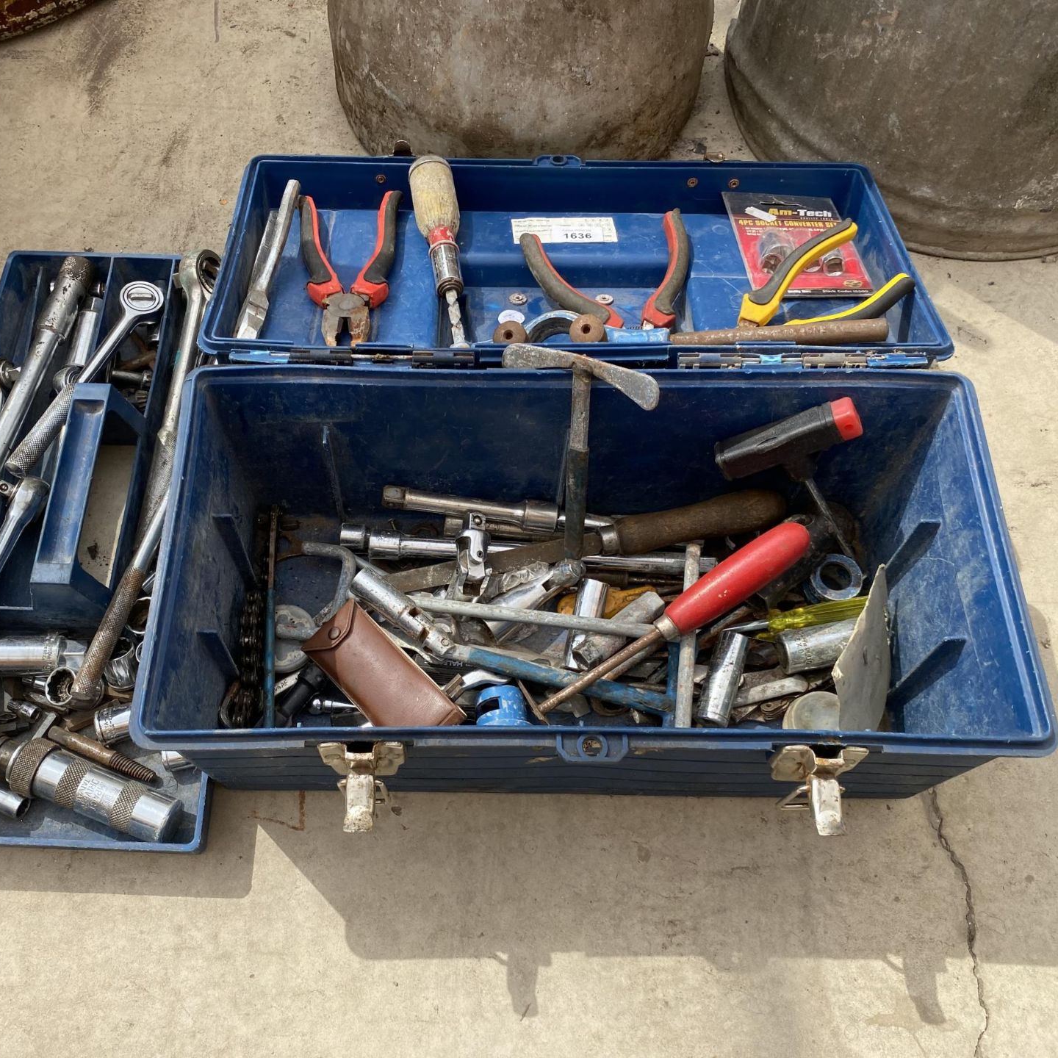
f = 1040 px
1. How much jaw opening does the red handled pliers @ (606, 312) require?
9.9 centimeters
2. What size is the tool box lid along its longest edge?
47.0 centimeters
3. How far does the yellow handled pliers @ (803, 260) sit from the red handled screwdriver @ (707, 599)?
24.3 centimeters
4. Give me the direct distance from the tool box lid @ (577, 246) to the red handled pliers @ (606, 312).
7.3 centimeters
